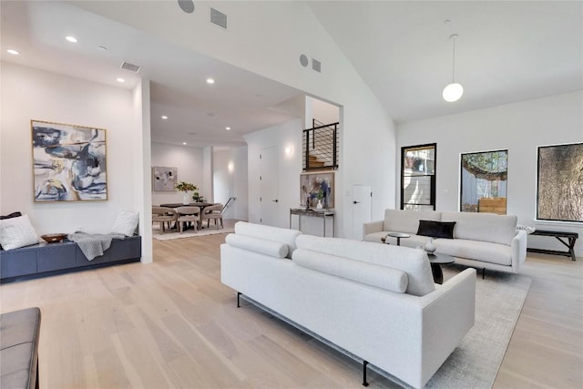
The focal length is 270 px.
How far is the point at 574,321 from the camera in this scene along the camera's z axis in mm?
2582

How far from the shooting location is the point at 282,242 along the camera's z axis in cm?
246

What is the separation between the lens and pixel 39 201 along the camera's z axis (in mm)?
4078

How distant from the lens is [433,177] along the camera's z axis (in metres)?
6.97

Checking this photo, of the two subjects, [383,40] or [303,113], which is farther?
[303,113]

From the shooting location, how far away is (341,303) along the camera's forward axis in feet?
5.95

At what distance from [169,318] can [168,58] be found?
3.20 m

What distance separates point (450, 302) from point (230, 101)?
506cm

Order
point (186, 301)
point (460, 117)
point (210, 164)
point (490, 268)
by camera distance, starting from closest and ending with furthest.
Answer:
point (186, 301), point (490, 268), point (460, 117), point (210, 164)

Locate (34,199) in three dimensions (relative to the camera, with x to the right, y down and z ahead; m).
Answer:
(-3.87, 0.07, 4.04)

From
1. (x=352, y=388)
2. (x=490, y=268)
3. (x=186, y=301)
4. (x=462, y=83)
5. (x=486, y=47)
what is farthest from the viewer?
(x=462, y=83)

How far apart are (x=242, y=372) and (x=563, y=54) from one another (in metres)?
6.44

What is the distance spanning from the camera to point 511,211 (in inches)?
226

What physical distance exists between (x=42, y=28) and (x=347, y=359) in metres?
4.53

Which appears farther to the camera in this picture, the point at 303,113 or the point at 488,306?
the point at 303,113

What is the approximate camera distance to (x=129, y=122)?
486 centimetres

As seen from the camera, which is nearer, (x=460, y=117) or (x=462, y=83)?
(x=462, y=83)

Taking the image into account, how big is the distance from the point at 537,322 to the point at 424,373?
1940mm

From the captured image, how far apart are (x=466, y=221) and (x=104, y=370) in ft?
16.2

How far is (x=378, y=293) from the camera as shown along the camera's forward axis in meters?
1.62

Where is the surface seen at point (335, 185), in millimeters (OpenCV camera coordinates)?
(993, -205, 6035)

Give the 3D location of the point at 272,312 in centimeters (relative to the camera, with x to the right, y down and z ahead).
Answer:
(-18, 117, 264)

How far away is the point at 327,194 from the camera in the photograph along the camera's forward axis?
615 centimetres
